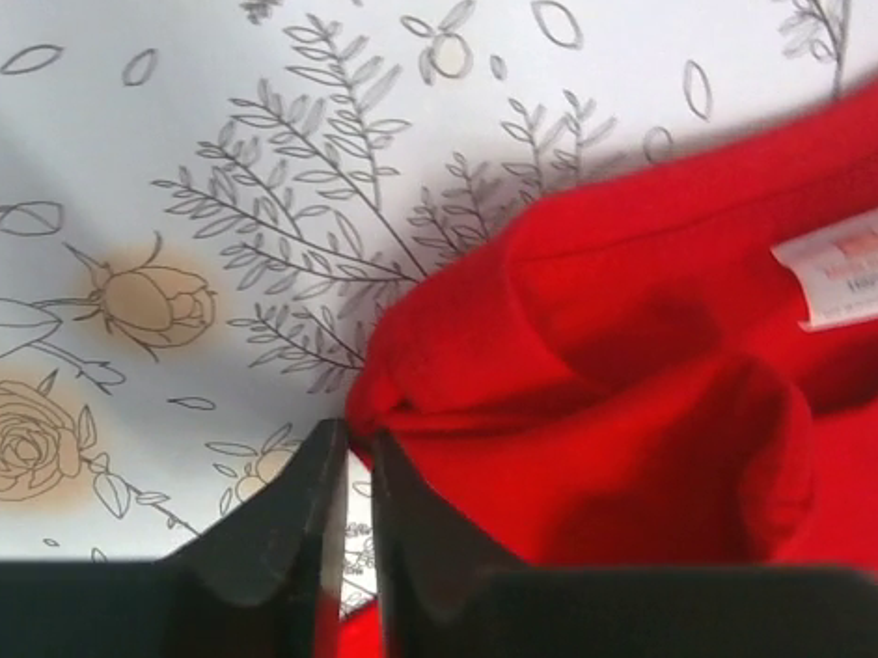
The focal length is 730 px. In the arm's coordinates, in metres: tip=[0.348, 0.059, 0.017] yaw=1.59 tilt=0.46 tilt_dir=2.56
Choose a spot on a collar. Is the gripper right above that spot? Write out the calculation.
Collar: pixel (356, 440)
Where the gripper would land: (353, 441)
Gap right in the image ≈ 0.000 m
Gap up in the image ≈ 0.001 m
Image right, in the arm's axes = (cos(yaw), sin(yaw)) = (cos(1.59), sin(1.59)) = (-0.019, 1.000)
Image up, in the arm's axes = (-sin(yaw), cos(yaw)) = (-1.000, -0.019)
Move = gap right · image right + gap up · image up = 0.000 · (-0.019, 1.000) + 0.001 · (-1.000, -0.019) = (-0.001, 0.000) m
Target = tip + move = (0.348, 0.059) + (-0.001, 0.000) = (0.347, 0.059) m
Distance to move = √((-0.001)² + 0.000²) = 0.001 m
Lined up (within 0.02 m)? 0.001 < 0.02, so yes
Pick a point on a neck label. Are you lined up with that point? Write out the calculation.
Neck label: pixel (869, 263)
Where the gripper would land: (353, 441)
Gap right in the image ≈ 0.095 m
Gap up in the image ≈ 0.037 m
Image right, in the arm's axes = (cos(yaw), sin(yaw)) = (cos(1.59), sin(1.59)) = (-0.019, 1.000)
Image up, in the arm's axes = (-sin(yaw), cos(yaw)) = (-1.000, -0.019)
Move = gap right · image right + gap up · image up = 0.095 · (-0.019, 1.000) + 0.037 · (-1.000, -0.019) = (-0.039, 0.094) m
Target = tip + move = (0.348, 0.059) + (-0.039, 0.094) = (0.309, 0.153) m
Distance to move = √((-0.039)² + 0.094²) = 0.102 m
Lined up (within 0.02 m)? 0.102 ≥ 0.02, so no
